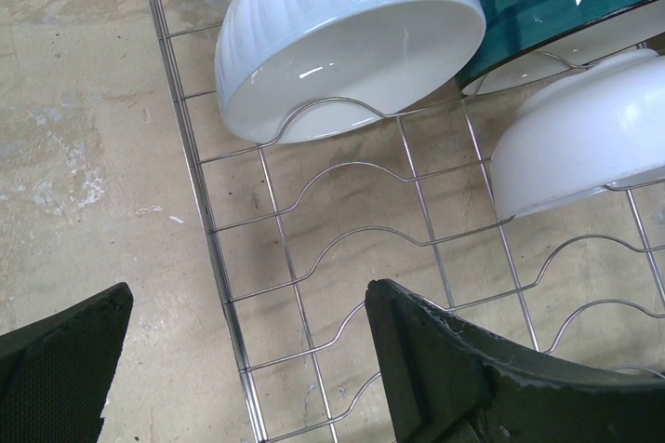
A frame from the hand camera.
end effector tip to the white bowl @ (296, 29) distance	9.8 cm
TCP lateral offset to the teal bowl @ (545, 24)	12.0 cm right
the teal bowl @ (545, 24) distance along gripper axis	9.1 cm
